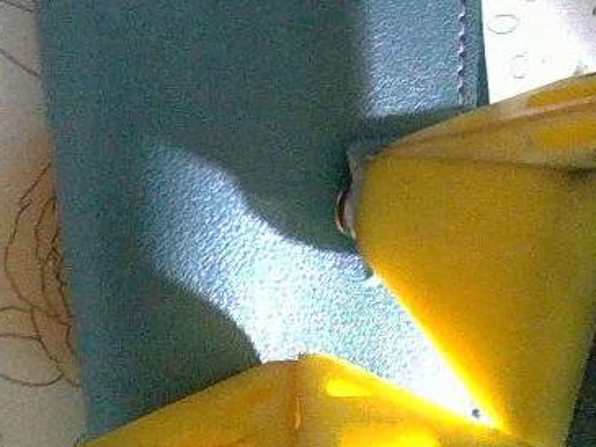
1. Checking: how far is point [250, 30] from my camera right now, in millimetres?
81
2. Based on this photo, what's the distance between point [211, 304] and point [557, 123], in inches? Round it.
2
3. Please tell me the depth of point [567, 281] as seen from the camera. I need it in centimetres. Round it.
6
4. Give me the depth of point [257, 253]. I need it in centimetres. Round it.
9
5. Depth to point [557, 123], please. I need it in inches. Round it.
3
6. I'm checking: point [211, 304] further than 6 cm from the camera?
Yes.
